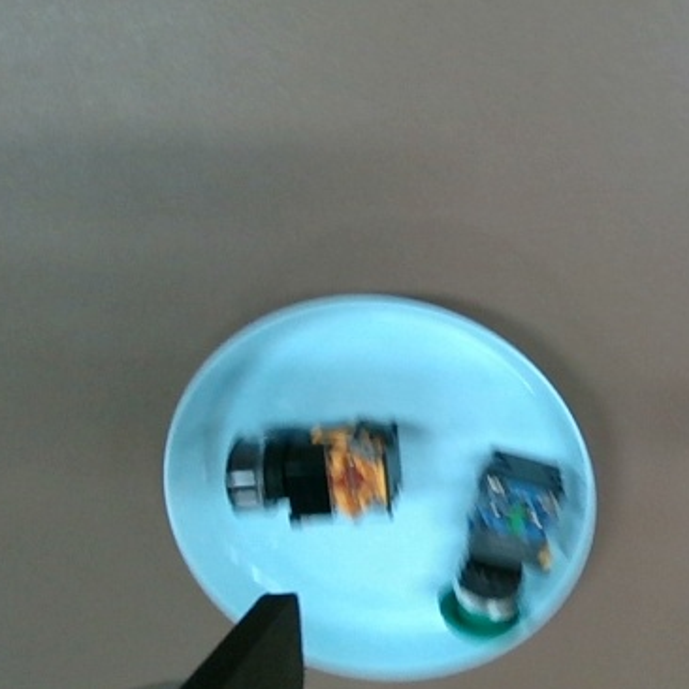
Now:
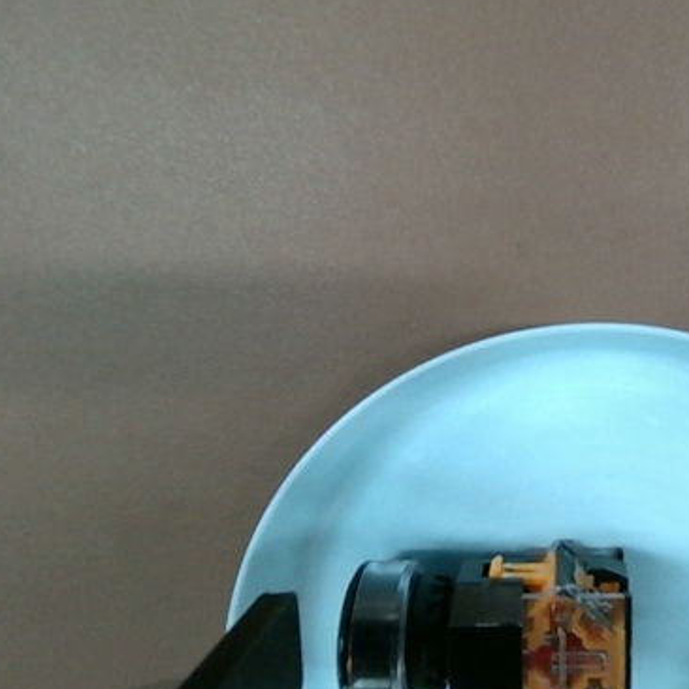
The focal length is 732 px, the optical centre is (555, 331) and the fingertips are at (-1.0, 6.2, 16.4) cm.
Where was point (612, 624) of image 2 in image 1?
[377, 466]
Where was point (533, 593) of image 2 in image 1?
[334, 451]
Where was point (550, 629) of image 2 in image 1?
[345, 469]
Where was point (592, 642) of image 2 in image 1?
[367, 476]
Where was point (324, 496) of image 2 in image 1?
[215, 396]
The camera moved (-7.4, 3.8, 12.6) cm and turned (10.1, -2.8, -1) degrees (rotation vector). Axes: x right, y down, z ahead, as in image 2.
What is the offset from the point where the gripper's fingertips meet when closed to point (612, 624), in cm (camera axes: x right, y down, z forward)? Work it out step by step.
Same point in image 1: (377, 466)
Lens distortion: small
With the camera's turn undone = (377, 466) rotated by (-10.1, 2.8, 1) degrees = (403, 600)
Parallax in x = 403 − 612 = -209 px
Pixels from centre = 403 − 555 = -152 px
Depth = (focal length × move right − pixels from centre × move ahead) ÷ parallax = (732 × (-7.4) − (-152) × 12.6) ÷ (-209) = (-5416.8 − (-1915.2)) ÷ (-209) = -3501.6 ÷ (-209) = 16.8 cm
Right of the camera = (x − centre x) × depth ÷ focal length = (612 − 555) × 16.8 ÷ 732 = 1.3 cm
Down from the camera = (y − centre y) × depth ÷ focal length = (624 − 331) × 16.8 ÷ 732 = 6.7 cm
From the fingertips = (right, down, depth) − fingertips = (1.3, 6.7, 16.8) − (-1.0, 6.2, 16.4) = (2.3, 0.5, 0.4) cm
Would the fingertips close on that exact spot? maybe
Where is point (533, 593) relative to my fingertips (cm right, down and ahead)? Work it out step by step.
Same point in image 1: (334, 451)
Lens distortion: small
With the camera's turn undone = (334, 451) rotated by (-10.1, 2.8, 1) degrees = (360, 582)
Parallax in x = 360 − 533 = -173 px
Pixels from centre = 360 − 555 = -195 px
Depth = (focal length × move right − pixels from centre × move ahead) ÷ parallax = (732 × (-7.4) − (-195) × 12.6) ÷ (-173) = (-5416.8 − (-2457)) ÷ (-173) = -2959.8 ÷ (-173) = 17.1 cm
Right of the camera = (x − centre x) × depth ÷ focal length = (533 − 555) × 17.1 ÷ 732 = -0.5 cm
Down from the camera = (y − centre y) × depth ÷ focal length = (593 − 331) × 17.1 ÷ 732 = 6.1 cm
From the fingertips = (right, down, depth) − fingertips = (-0.5, 6.1, 17.1) − (-1.0, 6.2, 16.4) = (0.5, -0.1, 0.7) cm
Would the fingertips close on that exact spot? maybe
